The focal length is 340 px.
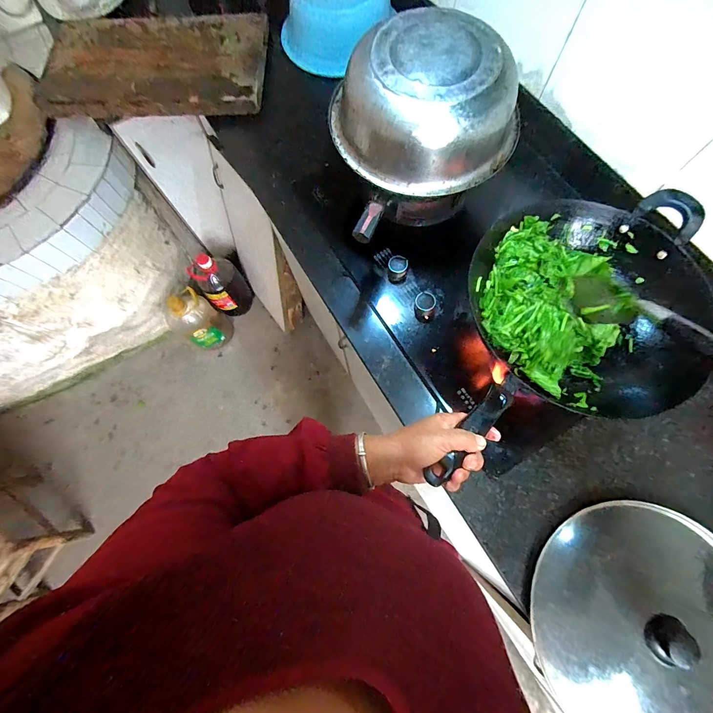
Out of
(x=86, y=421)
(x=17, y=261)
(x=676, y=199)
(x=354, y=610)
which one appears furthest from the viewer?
(x=86, y=421)

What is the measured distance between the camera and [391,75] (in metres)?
0.475

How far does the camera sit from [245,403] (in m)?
1.435

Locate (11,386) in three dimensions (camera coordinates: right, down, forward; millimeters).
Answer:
(-1203, 103, 1170)

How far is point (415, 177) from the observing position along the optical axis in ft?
1.748

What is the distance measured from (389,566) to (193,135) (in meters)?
1.215

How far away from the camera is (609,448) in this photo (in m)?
0.573

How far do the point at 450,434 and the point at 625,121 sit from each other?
65.7 cm

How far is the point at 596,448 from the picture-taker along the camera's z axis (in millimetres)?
573

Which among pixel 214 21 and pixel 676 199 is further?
pixel 214 21

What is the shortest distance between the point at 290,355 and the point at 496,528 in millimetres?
1074

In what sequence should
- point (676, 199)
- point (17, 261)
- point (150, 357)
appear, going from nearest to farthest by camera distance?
point (676, 199) → point (17, 261) → point (150, 357)

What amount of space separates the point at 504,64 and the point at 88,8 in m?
1.080

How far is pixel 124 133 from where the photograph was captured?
2.887 feet

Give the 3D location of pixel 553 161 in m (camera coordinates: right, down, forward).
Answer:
(0.426, -0.422, 0.727)

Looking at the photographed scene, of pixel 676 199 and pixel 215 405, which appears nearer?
pixel 676 199

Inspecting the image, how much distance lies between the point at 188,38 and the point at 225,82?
16.3cm

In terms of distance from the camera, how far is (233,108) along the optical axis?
0.788m

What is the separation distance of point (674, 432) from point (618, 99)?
22.94 inches

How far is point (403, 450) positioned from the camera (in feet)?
1.170

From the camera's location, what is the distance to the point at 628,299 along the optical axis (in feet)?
1.366

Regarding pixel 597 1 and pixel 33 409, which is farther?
pixel 33 409

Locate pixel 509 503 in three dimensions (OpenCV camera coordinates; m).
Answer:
(0.256, 0.246, 0.563)
